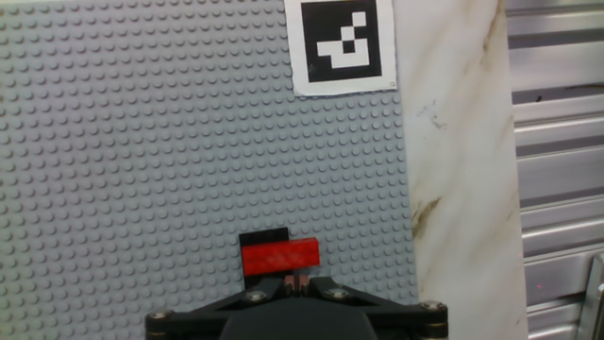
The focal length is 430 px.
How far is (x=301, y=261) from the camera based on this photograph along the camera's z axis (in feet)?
0.891

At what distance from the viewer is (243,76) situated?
0.885 feet

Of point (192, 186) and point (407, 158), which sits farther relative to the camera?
point (407, 158)

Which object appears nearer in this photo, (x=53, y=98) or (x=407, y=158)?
(x=53, y=98)

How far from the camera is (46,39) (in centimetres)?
24.5

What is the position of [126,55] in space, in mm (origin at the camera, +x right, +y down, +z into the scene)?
(-106, -66, 255)

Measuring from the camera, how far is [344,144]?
28.6 cm

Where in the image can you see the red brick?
(279, 255)

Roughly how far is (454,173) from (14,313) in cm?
29.6

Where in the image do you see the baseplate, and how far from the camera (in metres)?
(142, 170), 0.262 metres

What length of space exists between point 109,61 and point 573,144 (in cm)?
33.1

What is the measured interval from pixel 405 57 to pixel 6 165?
256 mm

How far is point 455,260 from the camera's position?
311 millimetres

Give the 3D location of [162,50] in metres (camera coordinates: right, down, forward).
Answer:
(-0.086, -0.070, 0.259)

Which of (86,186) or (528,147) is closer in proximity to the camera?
(86,186)

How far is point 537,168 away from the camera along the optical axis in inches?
12.65

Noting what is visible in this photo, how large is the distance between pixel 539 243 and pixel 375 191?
14.1 centimetres

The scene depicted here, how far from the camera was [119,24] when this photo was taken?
25.4 centimetres

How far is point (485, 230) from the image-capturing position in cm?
31.4
